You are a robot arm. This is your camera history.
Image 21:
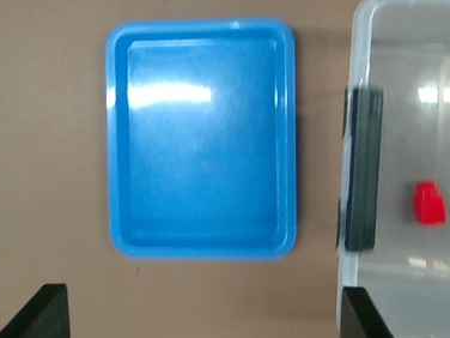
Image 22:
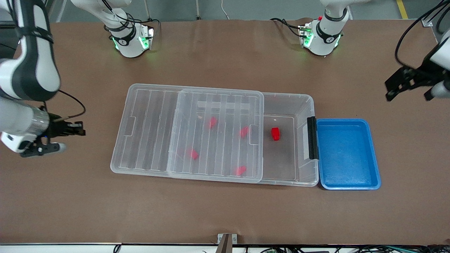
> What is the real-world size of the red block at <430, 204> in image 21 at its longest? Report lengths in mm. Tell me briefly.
60mm, roughly.
